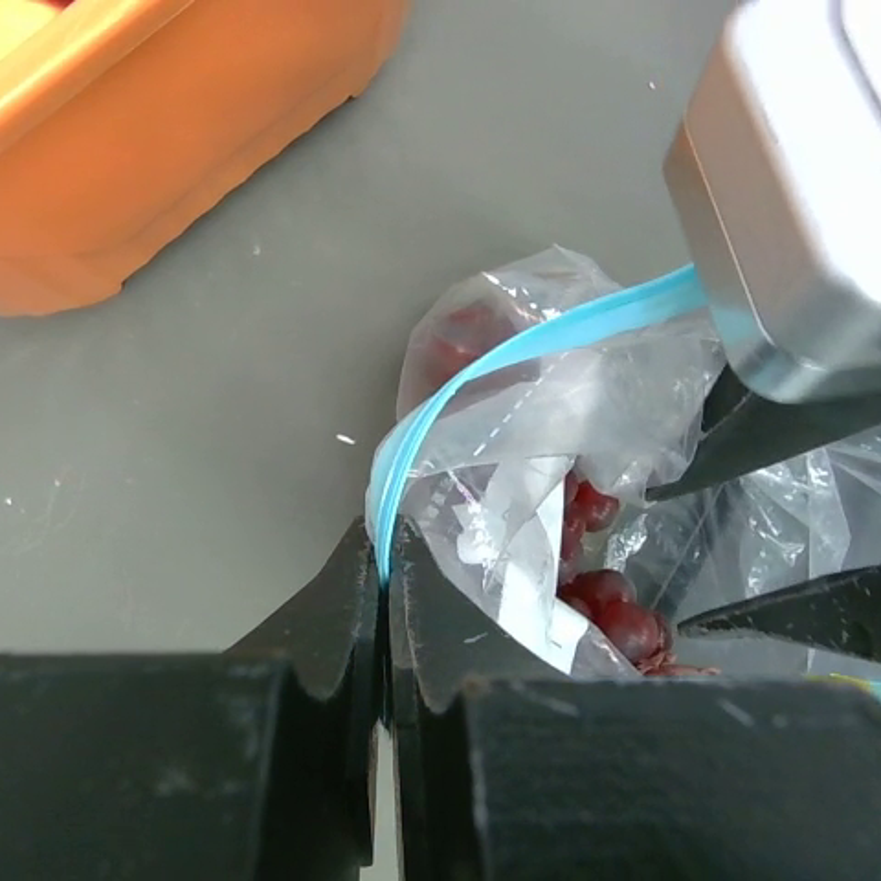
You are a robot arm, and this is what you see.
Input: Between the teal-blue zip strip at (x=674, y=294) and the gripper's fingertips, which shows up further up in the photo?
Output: The teal-blue zip strip at (x=674, y=294)
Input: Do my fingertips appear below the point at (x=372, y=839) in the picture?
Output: No
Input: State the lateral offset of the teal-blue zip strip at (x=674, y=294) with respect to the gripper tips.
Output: Right by 5.0 centimeters
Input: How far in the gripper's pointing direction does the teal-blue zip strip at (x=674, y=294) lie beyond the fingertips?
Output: 1.9 centimeters
